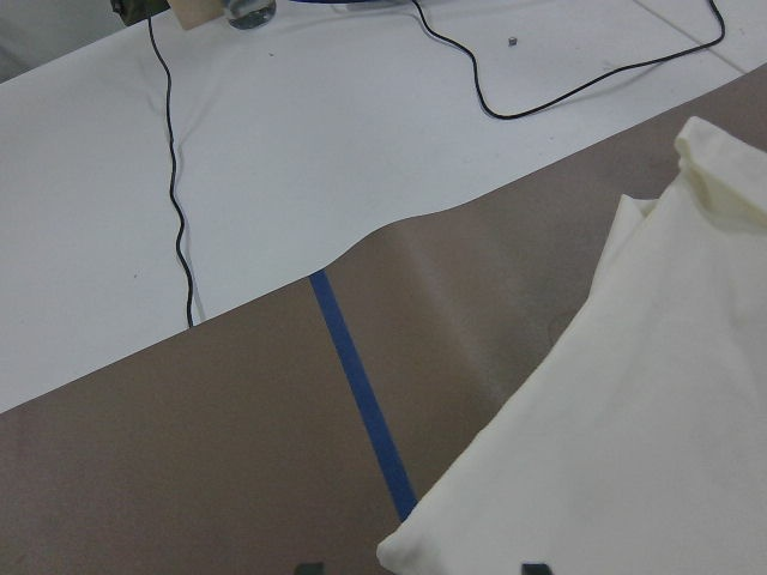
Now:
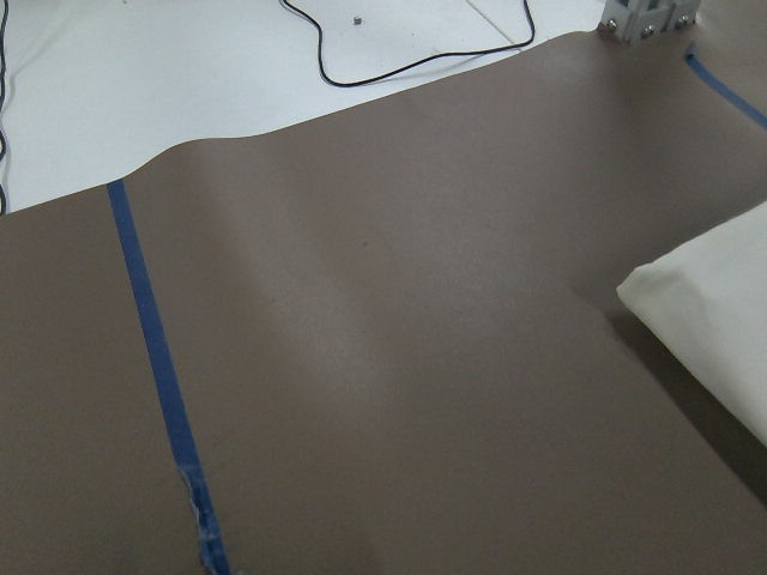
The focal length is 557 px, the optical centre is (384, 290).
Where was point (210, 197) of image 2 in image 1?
[418, 285]
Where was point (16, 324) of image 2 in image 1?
[245, 442]
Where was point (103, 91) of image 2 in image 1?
[265, 152]
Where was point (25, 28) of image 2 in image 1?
[185, 94]
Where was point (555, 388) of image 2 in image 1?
out of view
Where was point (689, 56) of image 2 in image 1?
out of view
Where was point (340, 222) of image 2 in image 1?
[573, 308]
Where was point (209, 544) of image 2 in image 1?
out of view
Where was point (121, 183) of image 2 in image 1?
[324, 275]
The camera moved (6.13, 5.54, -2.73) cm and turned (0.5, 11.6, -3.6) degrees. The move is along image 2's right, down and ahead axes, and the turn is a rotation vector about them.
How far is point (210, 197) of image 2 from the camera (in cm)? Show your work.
Same point in image 1: (418, 285)
Lens distortion: small
With the camera's turn undone = (418, 285) rotated by (-0.5, -11.6, 3.6) degrees = (305, 288)
Disparity in x = 305 - 210 = 95 px
Pixels from centre = 305 - 384 = -79 px
Depth = (focal length * move right - pixels from centre * move ahead) / disparity = (557 * 6.13 - (-79) * (-2.73)) / 95 = (3414.41 - 215.67) / 95 = 3198.74 / 95 = 33.7 cm
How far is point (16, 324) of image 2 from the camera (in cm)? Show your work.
Same point in image 1: (245, 442)
Lens distortion: small
With the camera's turn undone = (245, 442) rotated by (-0.5, -11.6, 3.6) degrees = (106, 446)
Disparity in y = 446 - 324 = 122 px
Pixels from centre = 446 - 290 = 156 px
Depth = (focal length * move down - pixels from centre * move ahead) / disparity = (557 * 5.54 - 156 * (-2.73)) / 122 = (3085.78 - (-425.88)) / 122 = 3511.66 / 122 = 28.8 cm
